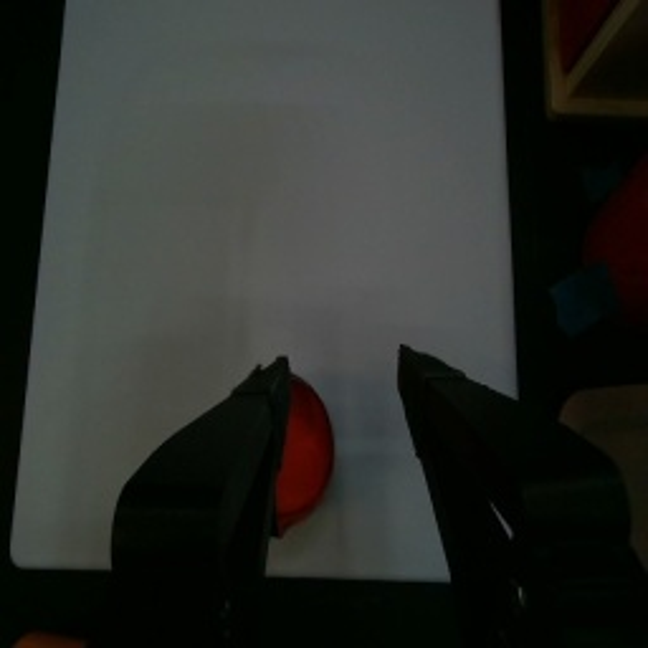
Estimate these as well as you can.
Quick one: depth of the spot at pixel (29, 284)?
Approx. 22.9 cm.
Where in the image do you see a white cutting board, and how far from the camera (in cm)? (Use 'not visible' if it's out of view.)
(279, 178), 23.7 cm
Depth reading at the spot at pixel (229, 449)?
Approx. 8.6 cm.
